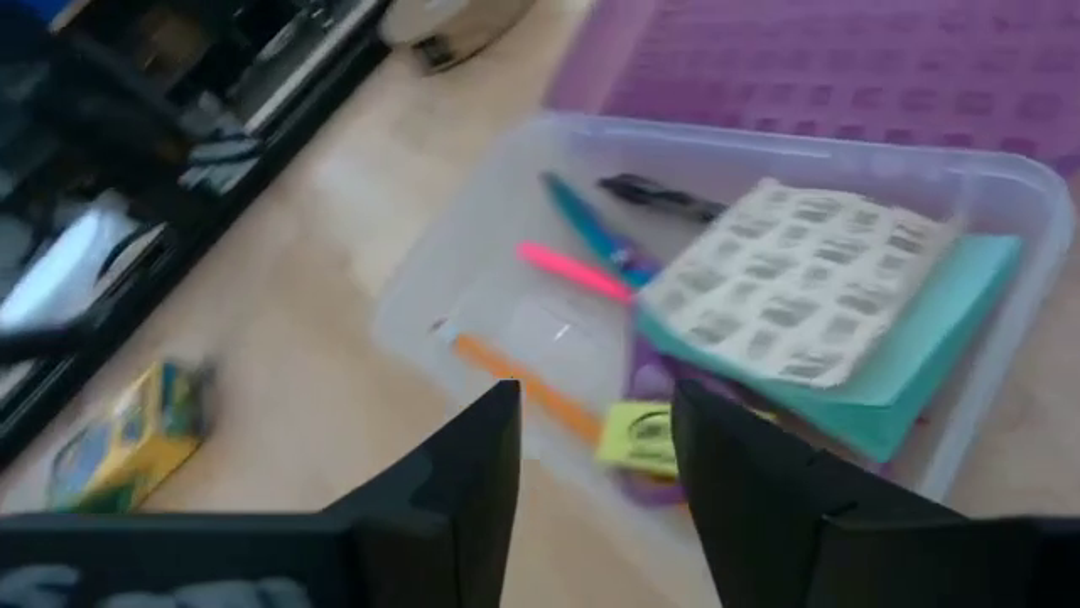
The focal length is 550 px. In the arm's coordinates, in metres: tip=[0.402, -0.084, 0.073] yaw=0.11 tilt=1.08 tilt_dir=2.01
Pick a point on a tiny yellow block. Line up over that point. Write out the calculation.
Tiny yellow block: at (640, 438)
Going straight down, the gripper lands at: (714, 501)
Offset right in the picture: about -0.013 m
Offset up in the picture: about 0.013 m
Picture right, in the arm's axes = (cos(yaw), sin(yaw)) = (cos(0.11), sin(0.11)) = (0.994, 0.110)
Picture up, in the arm's axes = (-sin(yaw), cos(yaw)) = (-0.110, 0.994)
Move = offset right * picture right + offset up * picture up = -0.013 * (0.994, 0.110) + 0.013 * (-0.110, 0.994) = (-0.014, 0.011) m
Target = tip + move = (0.402, -0.084) + (-0.014, 0.011) = (0.388, -0.073) m
Distance to move = sqrt((-0.014)^2 + 0.011^2) = 0.018 m
Lined up before moving (within 0.02 m)? 0.018 < 0.02, so yes
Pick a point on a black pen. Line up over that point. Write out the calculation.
Black pen: at (658, 196)
Going straight down, the gripper lands at: (714, 501)
Offset right in the picture: about 0.002 m
Offset up in the picture: about 0.124 m
Picture right, in the arm's axes = (cos(yaw), sin(yaw)) = (cos(0.11), sin(0.11)) = (0.994, 0.110)
Picture up, in the arm's axes = (-sin(yaw), cos(yaw)) = (-0.110, 0.994)
Move = offset right * picture right + offset up * picture up = 0.002 * (0.994, 0.110) + 0.124 * (-0.110, 0.994) = (-0.012, 0.123) m
Target = tip + move = (0.402, -0.084) + (-0.012, 0.123) = (0.390, 0.039) m
Distance to move = sqrt((-0.012)^2 + 0.123^2) = 0.124 m
Lined up before moving (within 0.02 m)? 0.124 >= 0.02, so no
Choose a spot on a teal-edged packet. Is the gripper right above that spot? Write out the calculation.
Teal-edged packet: at (827, 313)
Going straight down, the gripper lands at: (714, 501)
Offset right in the picture: about 0.046 m
Offset up in the picture: about 0.035 m
Picture right, in the arm's axes = (cos(yaw), sin(yaw)) = (cos(0.11), sin(0.11)) = (0.994, 0.110)
Picture up, in the arm's axes = (-sin(yaw), cos(yaw)) = (-0.110, 0.994)
Move = offset right * picture right + offset up * picture up = 0.046 * (0.994, 0.110) + 0.035 * (-0.110, 0.994) = (0.042, 0.040) m
Target = tip + move = (0.402, -0.084) + (0.042, 0.040) = (0.444, -0.044) m
Distance to move = sqrt(0.042^2 + 0.040^2) = 0.058 m
Lined up (within 0.02 m)? 0.058 >= 0.02, so no
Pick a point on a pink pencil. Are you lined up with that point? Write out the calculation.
Pink pencil: at (574, 272)
Going straight down, the gripper lands at: (714, 501)
Offset right in the picture: about -0.040 m
Offset up in the picture: about 0.100 m
Picture right, in the arm's axes = (cos(yaw), sin(yaw)) = (cos(0.11), sin(0.11)) = (0.994, 0.110)
Picture up, in the arm's axes = (-sin(yaw), cos(yaw)) = (-0.110, 0.994)
Move = offset right * picture right + offset up * picture up = -0.040 * (0.994, 0.110) + 0.100 * (-0.110, 0.994) = (-0.051, 0.095) m
Target = tip + move = (0.402, -0.084) + (-0.051, 0.095) = (0.351, 0.011) m
Distance to move = sqrt((-0.051)^2 + 0.095^2) = 0.108 m
Lined up (within 0.02 m)? 0.108 >= 0.02, so no
